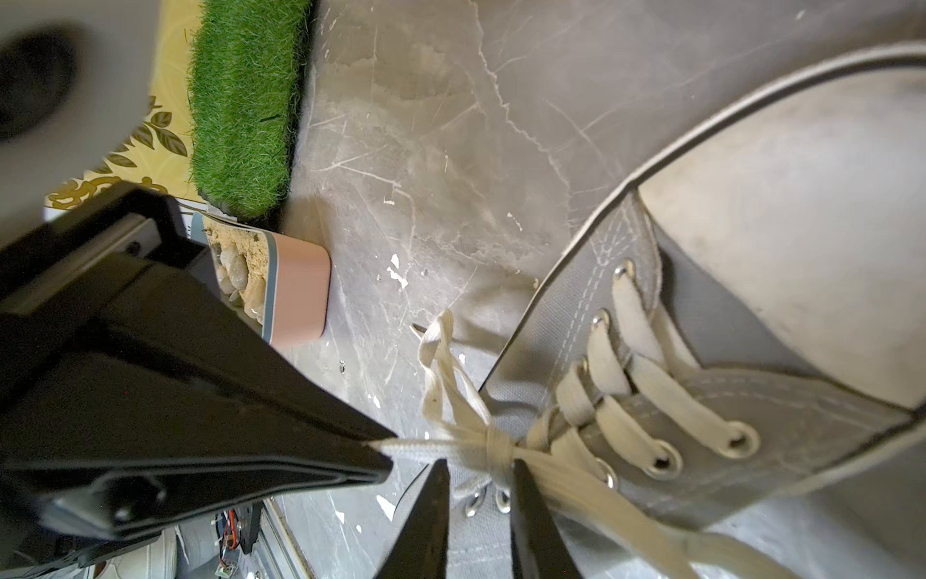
Measured from the fingertips, the shoe is 7 cm away.
The distance from the fingertips to the knot is 1 cm.
